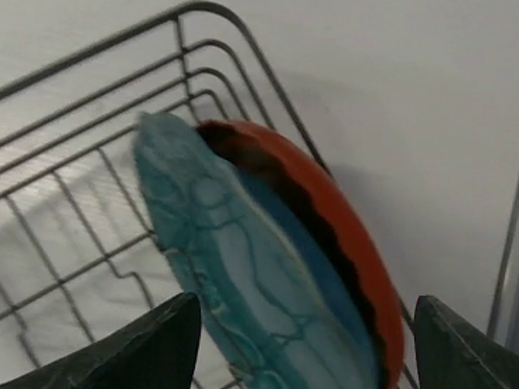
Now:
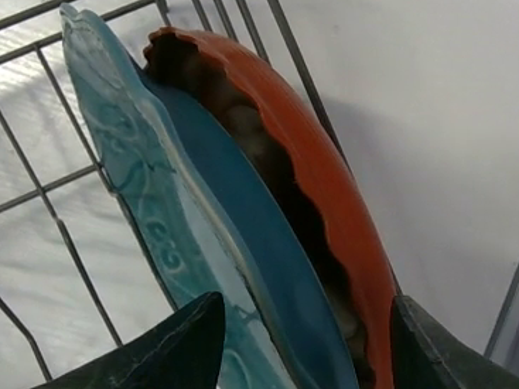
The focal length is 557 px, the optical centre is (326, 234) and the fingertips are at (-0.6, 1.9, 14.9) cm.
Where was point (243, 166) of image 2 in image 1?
[281, 201]
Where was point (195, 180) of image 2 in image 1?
[264, 214]
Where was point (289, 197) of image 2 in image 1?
[313, 220]
